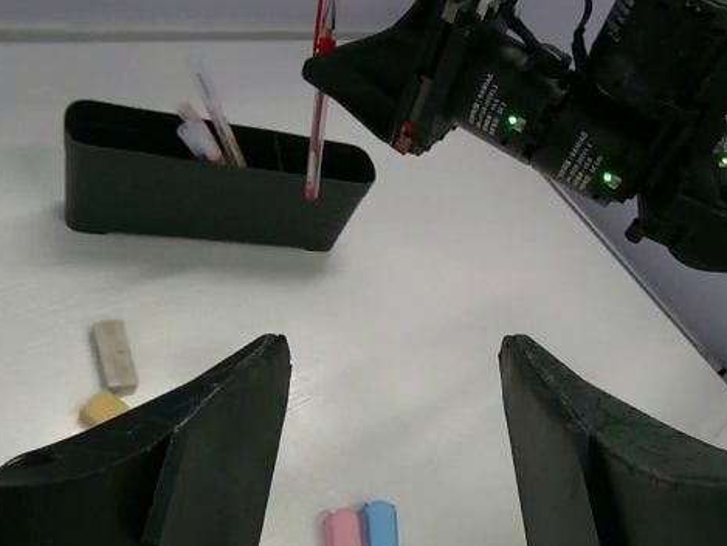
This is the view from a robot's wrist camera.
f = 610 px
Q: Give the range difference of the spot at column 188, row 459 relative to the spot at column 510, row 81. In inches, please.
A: -8.5
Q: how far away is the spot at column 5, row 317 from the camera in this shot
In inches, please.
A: 17.1
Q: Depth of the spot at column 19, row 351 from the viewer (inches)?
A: 16.7
